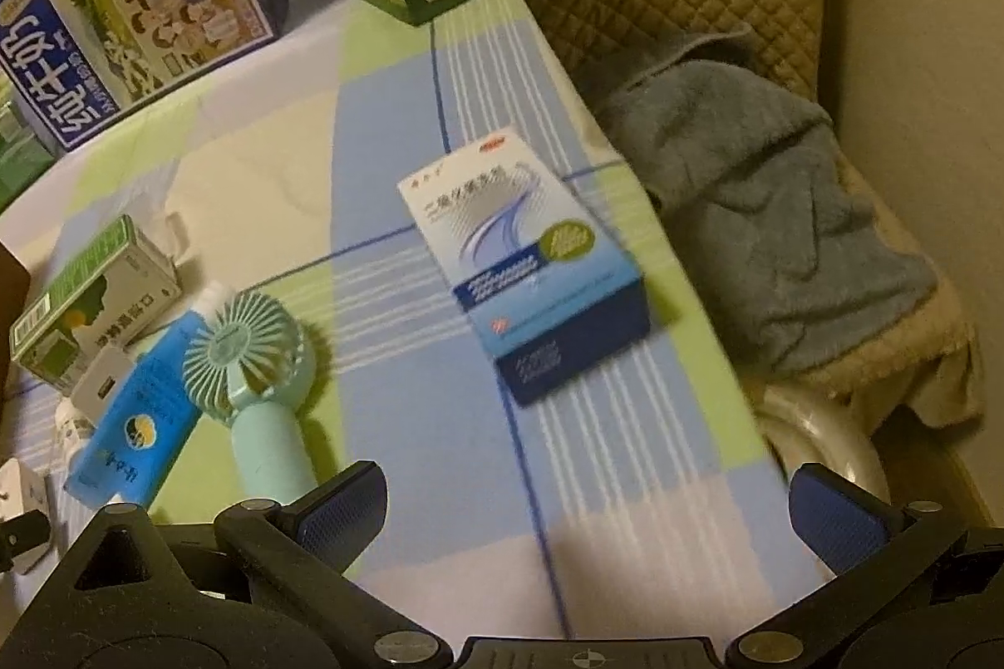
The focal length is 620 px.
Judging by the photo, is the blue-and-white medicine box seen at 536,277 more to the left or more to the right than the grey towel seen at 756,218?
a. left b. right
a
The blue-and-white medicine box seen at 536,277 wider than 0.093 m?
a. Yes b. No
b
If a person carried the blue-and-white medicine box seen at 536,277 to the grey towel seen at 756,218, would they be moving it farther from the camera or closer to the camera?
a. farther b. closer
a
